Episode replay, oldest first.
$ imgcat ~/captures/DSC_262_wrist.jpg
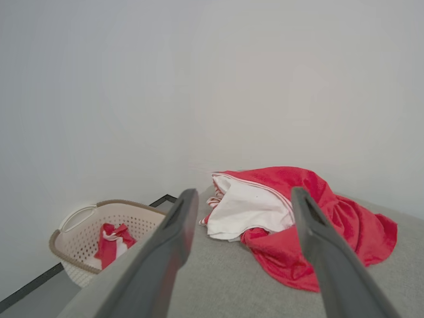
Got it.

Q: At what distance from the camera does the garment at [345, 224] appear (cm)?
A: 29.4
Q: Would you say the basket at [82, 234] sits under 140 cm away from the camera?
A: Yes
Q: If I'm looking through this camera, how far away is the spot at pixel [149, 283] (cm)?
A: 6.4
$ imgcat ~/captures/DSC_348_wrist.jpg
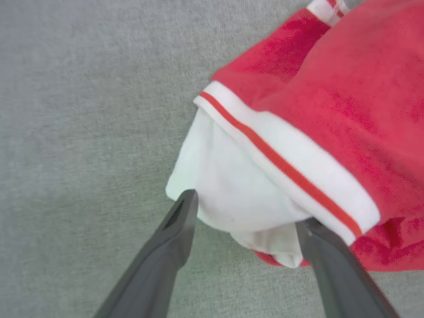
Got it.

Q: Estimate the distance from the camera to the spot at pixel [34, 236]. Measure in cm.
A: 15.0
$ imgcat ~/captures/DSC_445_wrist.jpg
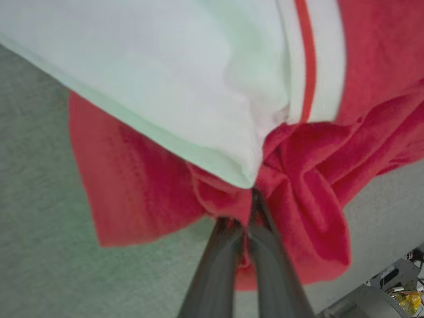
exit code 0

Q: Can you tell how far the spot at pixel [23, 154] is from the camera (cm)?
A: 10.4
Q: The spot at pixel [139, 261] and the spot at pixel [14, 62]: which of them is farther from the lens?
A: spot at pixel [139, 261]
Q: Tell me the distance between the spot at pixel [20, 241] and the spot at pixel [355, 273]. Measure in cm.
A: 20.9
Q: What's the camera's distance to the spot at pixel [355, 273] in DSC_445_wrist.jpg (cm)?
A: 16.7
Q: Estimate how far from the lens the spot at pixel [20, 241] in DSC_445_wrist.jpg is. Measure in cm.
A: 11.3
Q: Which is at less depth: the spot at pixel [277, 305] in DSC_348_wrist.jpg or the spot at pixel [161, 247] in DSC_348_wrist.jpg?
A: spot at pixel [161, 247] in DSC_348_wrist.jpg
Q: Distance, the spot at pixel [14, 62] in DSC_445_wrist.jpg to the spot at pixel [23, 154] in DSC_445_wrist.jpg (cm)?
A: 3.5
